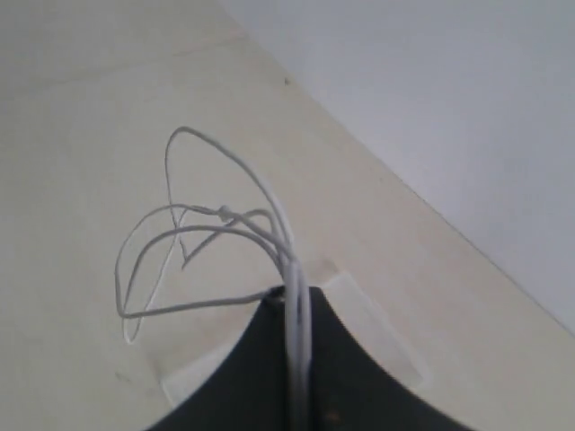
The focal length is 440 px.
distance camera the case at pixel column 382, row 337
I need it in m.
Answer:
around 0.391 m
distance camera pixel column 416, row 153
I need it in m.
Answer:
around 0.486 m
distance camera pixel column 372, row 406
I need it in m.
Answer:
around 0.066 m
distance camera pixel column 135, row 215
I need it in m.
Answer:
around 0.437 m
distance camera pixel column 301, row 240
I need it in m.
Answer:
around 0.448 m
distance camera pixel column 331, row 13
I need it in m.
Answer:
around 0.510 m
